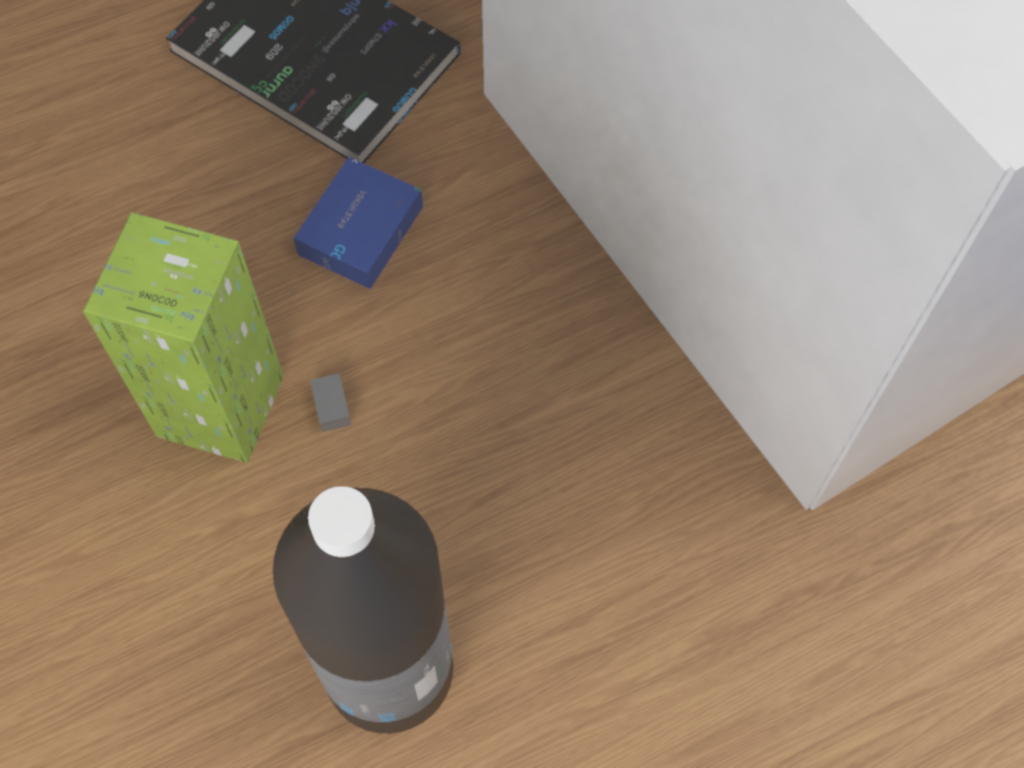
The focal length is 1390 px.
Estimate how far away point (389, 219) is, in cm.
106.6
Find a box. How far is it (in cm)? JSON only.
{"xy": [359, 222], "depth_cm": 106.4}
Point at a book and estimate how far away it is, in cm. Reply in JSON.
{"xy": [320, 63], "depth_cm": 113.9}
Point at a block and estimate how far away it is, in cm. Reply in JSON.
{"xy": [330, 402], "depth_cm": 101.3}
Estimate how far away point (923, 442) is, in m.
1.020
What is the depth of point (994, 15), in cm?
63.7
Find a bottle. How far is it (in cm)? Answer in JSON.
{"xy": [368, 606], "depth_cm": 70.2}
